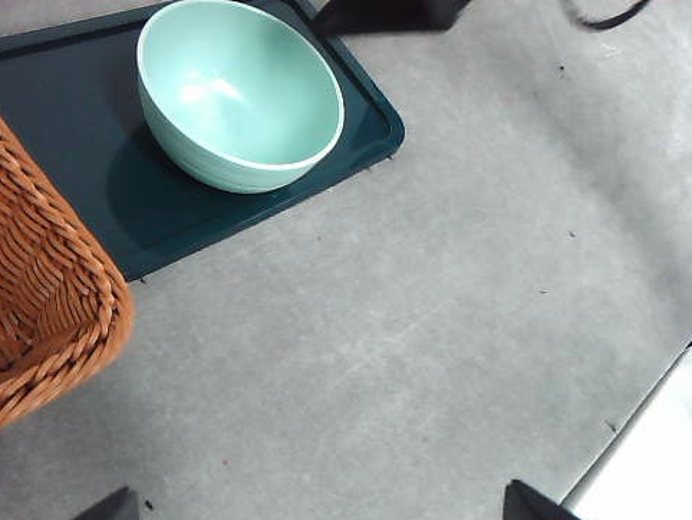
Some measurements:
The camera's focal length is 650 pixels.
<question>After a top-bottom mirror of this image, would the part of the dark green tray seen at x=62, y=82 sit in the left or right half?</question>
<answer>left</answer>
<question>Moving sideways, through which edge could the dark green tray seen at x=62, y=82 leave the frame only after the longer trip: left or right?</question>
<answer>right</answer>
